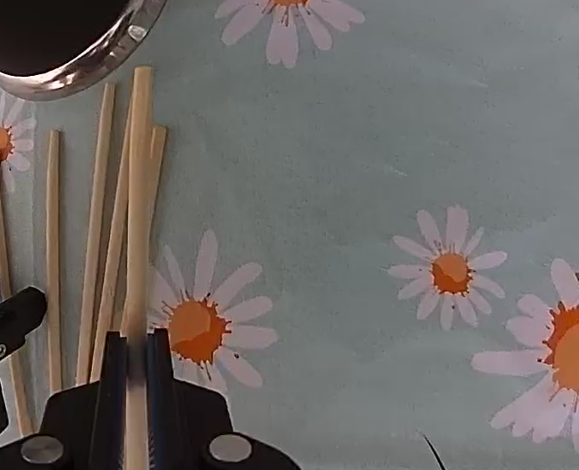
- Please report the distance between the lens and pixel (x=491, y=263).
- 158 millimeters.
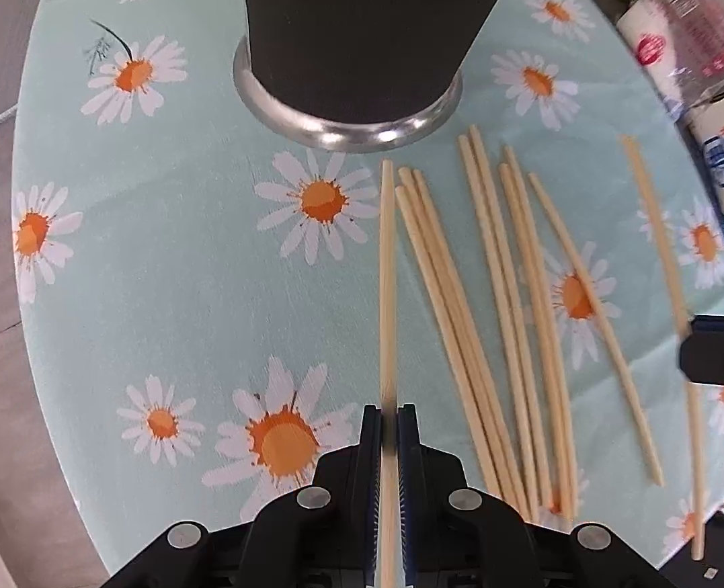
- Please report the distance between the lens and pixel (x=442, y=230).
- 185 millimeters.
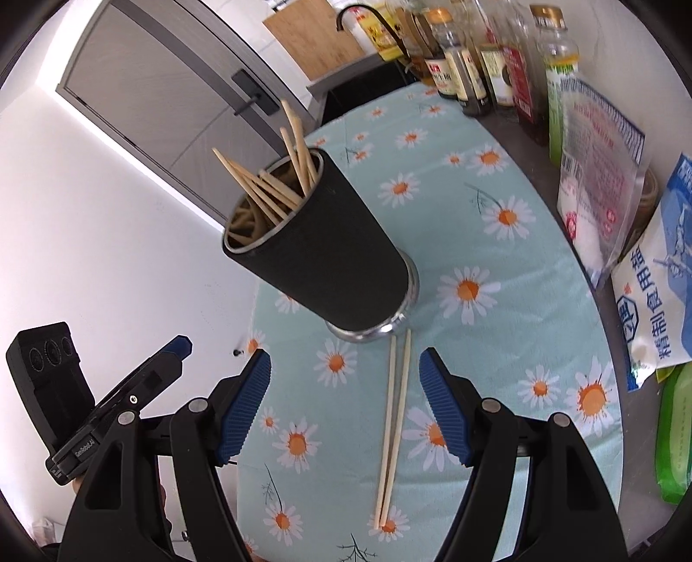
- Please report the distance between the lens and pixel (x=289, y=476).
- 237 millimeters.
